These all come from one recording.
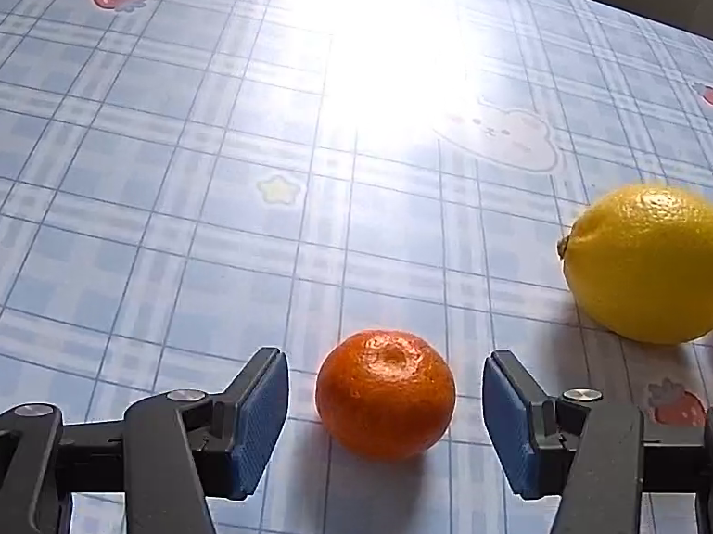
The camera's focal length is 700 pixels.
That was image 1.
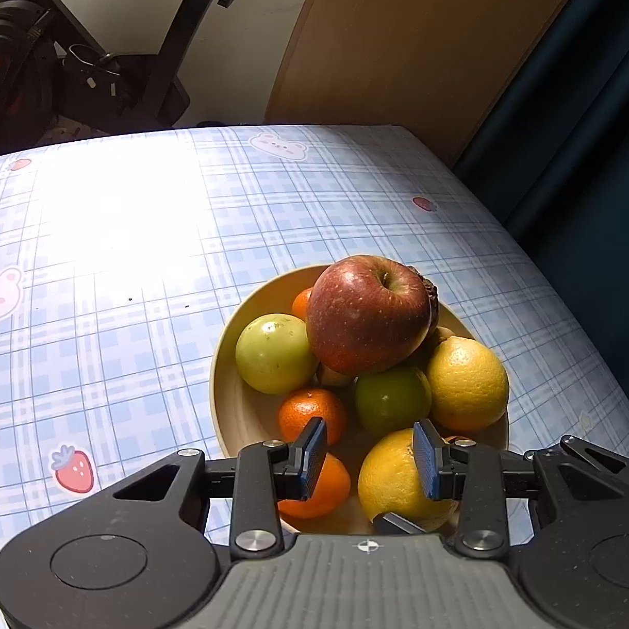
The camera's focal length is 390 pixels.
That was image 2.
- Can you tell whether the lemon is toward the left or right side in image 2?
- right
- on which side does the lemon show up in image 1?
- right
